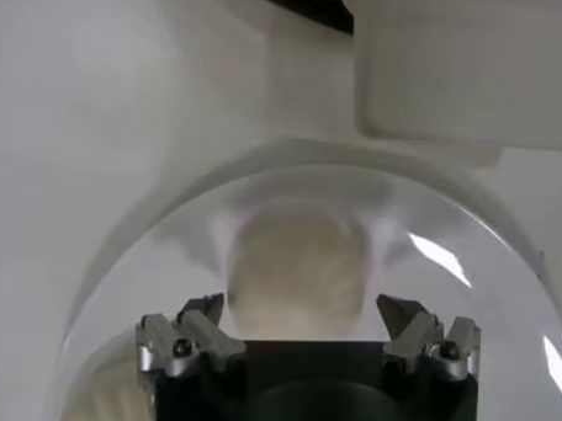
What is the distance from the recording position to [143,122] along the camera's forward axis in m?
0.253

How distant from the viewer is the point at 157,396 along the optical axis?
5.26 inches

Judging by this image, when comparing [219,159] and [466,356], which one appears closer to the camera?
[466,356]

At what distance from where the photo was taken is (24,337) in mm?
244

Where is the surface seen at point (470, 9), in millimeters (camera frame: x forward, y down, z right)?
(265, -134, 126)

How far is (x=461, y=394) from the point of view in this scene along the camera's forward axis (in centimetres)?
13.4

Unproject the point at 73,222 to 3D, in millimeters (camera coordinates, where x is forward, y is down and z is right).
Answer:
(248, 7, -128)

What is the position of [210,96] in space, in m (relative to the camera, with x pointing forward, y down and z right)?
(0.256, -0.072, -0.045)

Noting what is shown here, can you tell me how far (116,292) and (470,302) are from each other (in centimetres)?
21.4

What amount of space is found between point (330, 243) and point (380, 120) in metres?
0.088

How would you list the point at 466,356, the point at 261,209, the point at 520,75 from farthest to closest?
1. the point at 520,75
2. the point at 261,209
3. the point at 466,356

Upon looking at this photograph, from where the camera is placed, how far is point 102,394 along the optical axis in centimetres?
21.5

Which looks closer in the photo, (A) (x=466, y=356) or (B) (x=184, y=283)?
(A) (x=466, y=356)

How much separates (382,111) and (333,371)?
0.583 ft

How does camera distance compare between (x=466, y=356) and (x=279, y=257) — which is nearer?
(x=466, y=356)

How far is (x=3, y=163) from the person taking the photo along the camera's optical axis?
0.808 ft

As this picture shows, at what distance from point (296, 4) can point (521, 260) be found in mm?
215

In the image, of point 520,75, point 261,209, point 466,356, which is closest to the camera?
point 466,356

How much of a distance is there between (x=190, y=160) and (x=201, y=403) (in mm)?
159

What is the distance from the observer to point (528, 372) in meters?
0.254

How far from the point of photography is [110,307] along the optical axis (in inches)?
8.95

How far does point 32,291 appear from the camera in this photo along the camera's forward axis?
245 mm

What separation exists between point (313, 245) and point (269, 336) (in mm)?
61
